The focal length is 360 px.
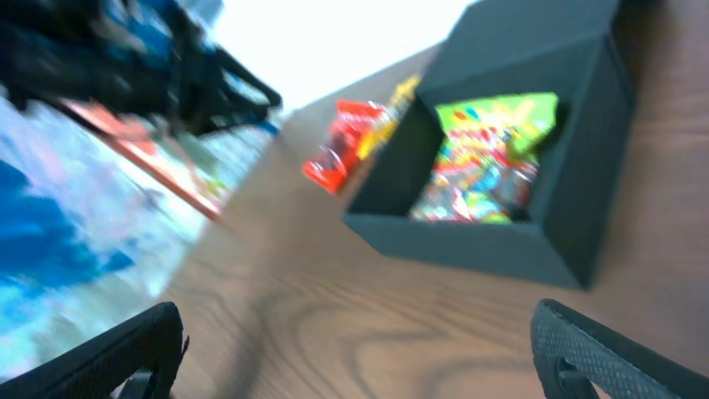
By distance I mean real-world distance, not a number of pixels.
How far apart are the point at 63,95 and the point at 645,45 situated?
19.92 inches

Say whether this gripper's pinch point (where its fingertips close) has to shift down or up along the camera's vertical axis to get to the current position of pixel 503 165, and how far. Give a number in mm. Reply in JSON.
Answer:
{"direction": "up", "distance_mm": 63}

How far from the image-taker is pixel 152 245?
35.45 inches

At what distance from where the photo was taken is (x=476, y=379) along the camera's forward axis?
0.251 meters

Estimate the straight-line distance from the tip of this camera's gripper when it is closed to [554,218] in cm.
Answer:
16.9

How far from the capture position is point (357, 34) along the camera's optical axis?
80.2 cm

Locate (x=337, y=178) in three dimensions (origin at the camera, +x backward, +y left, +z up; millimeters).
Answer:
(-566, 22, 29)

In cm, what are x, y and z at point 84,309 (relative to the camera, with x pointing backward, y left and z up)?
(-81.6, 61.1, -25.7)

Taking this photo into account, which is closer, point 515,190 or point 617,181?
point 617,181

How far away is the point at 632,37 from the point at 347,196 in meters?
0.378

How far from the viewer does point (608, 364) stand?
66 millimetres

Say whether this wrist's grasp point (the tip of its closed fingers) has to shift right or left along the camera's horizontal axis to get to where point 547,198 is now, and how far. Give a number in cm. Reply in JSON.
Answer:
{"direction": "right", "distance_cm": 11.4}

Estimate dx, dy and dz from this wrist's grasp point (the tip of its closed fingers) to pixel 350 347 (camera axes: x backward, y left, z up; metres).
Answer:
(-0.255, 0.001, -0.111)

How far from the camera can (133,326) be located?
0.079 metres

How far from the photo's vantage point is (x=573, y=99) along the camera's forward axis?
32.2cm

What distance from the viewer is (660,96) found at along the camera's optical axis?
0.292m

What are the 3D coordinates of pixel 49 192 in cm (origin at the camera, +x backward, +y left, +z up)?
(-78.0, 66.3, 1.1)

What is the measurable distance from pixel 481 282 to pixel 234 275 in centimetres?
47.2

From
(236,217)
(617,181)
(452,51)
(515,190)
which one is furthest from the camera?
(236,217)

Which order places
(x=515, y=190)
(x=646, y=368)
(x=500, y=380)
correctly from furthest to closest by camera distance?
(x=515, y=190), (x=500, y=380), (x=646, y=368)

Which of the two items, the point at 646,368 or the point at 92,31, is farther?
the point at 92,31

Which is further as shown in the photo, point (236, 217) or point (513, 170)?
point (236, 217)

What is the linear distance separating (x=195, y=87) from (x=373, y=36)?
58.4 centimetres

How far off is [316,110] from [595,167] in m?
0.779

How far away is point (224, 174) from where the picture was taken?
1019 millimetres

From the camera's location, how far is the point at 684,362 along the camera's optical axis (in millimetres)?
187

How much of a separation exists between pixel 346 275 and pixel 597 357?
36.7cm
